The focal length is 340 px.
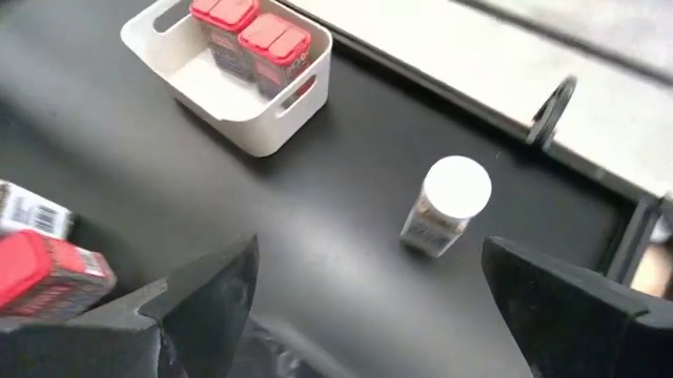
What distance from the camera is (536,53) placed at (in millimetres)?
452

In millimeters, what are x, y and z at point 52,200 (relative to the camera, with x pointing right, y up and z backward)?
(-319, -9, -379)

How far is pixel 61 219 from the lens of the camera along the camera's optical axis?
0.34 m

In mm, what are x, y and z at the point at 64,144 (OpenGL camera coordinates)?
(-331, 58, -411)

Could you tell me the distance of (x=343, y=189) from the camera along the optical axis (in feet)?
1.23

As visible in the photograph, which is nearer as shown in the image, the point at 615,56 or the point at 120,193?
the point at 120,193

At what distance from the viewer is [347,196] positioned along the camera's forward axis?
0.37m

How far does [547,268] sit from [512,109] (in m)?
0.39

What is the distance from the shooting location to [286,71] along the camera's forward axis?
0.35 meters

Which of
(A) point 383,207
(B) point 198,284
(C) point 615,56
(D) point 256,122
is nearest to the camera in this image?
(B) point 198,284

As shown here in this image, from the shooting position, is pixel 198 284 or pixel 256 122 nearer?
pixel 198 284

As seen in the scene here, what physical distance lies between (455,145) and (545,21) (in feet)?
0.85

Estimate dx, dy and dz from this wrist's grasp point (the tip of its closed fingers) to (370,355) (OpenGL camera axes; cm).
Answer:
(1.9, -12.7, -19.6)

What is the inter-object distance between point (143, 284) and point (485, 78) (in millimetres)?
457

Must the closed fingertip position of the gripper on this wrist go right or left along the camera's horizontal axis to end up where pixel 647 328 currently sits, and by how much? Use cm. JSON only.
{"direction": "right", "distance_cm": 4.0}

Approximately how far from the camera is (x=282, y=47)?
0.34 m

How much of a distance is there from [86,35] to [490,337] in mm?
644

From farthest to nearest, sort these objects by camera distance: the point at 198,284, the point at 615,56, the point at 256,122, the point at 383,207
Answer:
the point at 615,56 → the point at 383,207 → the point at 256,122 → the point at 198,284

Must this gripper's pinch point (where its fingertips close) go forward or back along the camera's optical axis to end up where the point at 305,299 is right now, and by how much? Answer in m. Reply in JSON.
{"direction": "forward", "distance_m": 0.218}

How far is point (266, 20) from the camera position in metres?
0.36

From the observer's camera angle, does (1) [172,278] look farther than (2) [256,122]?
No

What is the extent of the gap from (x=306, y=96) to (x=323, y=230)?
0.14 m

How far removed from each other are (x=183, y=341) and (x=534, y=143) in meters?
0.38

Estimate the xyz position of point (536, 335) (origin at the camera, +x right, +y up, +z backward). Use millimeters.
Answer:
(48, -34, -81)

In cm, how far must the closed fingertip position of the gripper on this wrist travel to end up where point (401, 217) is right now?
25.6

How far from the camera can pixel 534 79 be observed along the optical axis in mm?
433

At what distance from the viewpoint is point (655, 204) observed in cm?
33.6
